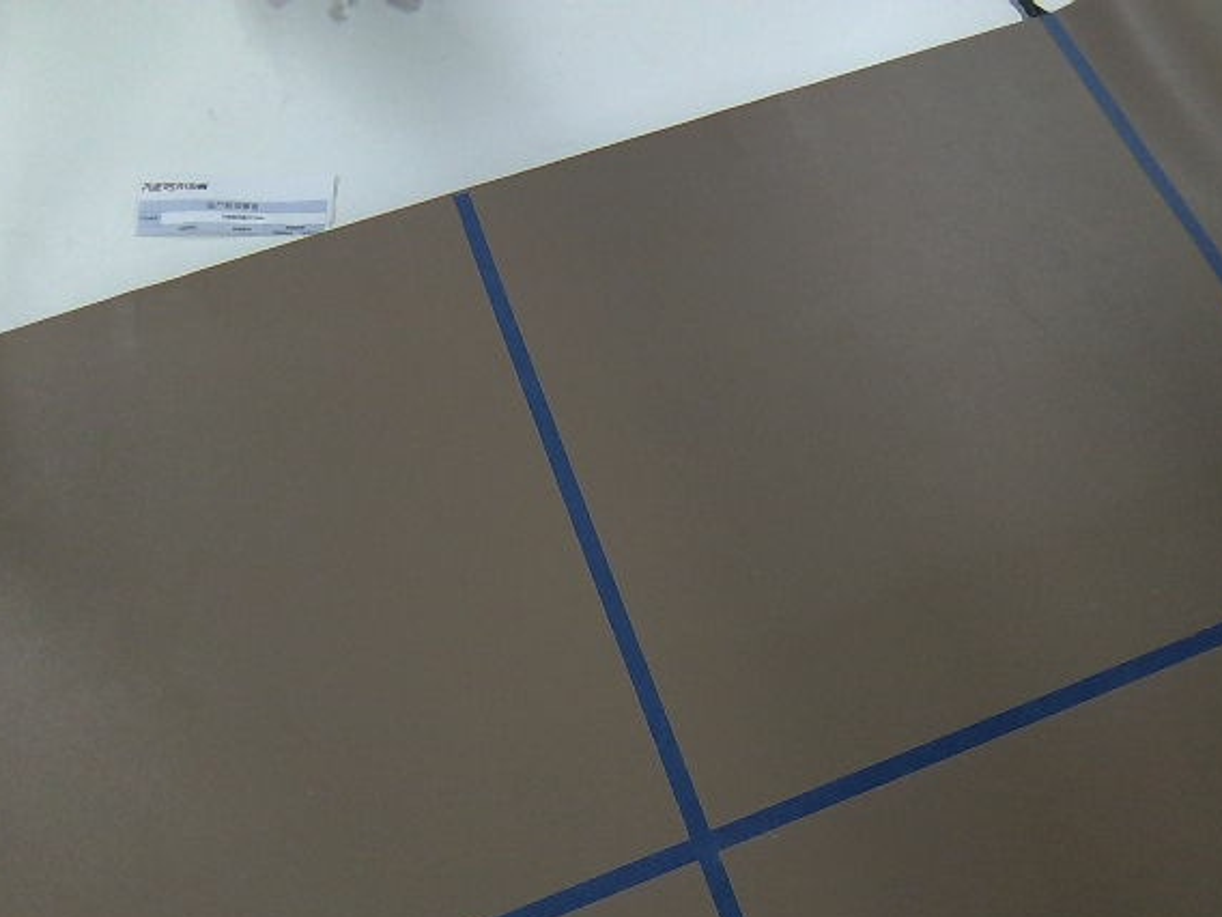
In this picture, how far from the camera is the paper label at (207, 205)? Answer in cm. Close to 71.8 cm.
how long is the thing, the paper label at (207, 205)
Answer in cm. close to 13.9 cm
